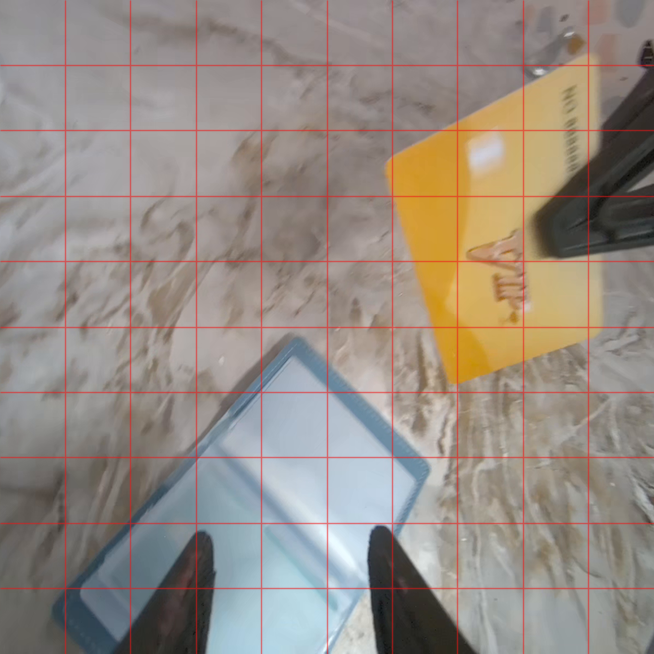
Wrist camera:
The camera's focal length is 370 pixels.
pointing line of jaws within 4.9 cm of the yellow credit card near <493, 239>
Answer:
nope
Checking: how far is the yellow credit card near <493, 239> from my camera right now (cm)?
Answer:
11.4
